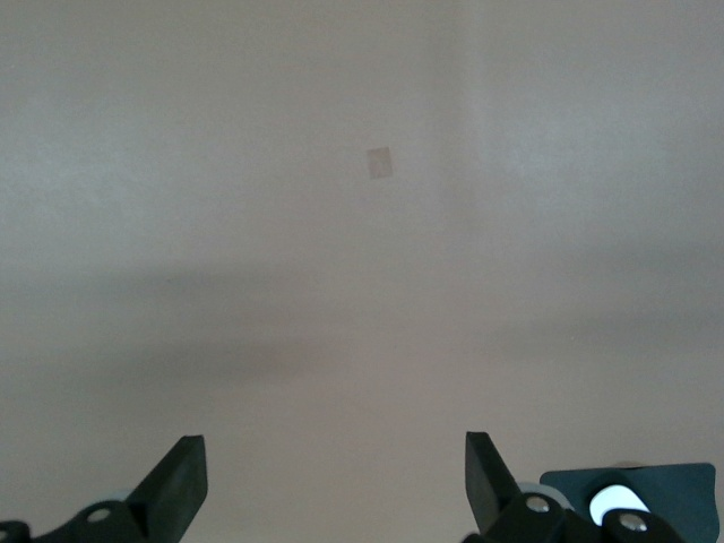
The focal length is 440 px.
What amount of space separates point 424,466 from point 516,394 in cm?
13.2

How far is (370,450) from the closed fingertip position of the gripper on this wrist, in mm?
356

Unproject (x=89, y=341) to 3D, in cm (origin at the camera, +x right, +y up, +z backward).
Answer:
(-29.8, -7.0, -46.9)

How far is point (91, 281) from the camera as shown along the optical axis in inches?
18.12

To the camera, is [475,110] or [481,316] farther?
[481,316]

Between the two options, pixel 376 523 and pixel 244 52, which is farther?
pixel 376 523

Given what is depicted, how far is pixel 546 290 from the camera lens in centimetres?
47.0

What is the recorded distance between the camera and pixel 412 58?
433 mm

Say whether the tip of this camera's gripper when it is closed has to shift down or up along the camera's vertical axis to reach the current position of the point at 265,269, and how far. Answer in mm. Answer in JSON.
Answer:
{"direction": "up", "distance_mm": 69}

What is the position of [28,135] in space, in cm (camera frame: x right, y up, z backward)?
(-33.8, 14.2, -43.6)

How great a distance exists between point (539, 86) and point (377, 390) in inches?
14.14

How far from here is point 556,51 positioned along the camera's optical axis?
0.434 meters

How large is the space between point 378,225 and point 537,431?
294 millimetres

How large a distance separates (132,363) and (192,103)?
0.282 metres

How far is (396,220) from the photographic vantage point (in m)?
0.457

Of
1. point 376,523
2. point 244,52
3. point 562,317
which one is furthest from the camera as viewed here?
point 376,523

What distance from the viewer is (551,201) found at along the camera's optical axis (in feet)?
1.498

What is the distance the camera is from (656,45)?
17.12 inches

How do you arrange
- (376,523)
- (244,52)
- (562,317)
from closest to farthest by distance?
1. (244,52)
2. (562,317)
3. (376,523)

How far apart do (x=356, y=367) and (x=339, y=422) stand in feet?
0.221

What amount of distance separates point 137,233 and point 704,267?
605mm

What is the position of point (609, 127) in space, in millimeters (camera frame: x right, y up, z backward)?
(250, 153, -446)

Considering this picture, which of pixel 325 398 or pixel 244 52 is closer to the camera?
pixel 244 52

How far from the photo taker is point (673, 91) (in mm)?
442

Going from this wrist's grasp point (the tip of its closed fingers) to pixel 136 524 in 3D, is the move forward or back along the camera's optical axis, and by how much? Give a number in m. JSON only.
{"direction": "back", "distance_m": 0.063}

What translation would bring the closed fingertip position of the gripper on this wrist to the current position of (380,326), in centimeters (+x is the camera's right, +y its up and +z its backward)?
(2.7, 0.9, -30.8)

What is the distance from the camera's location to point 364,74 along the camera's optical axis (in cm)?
43.4
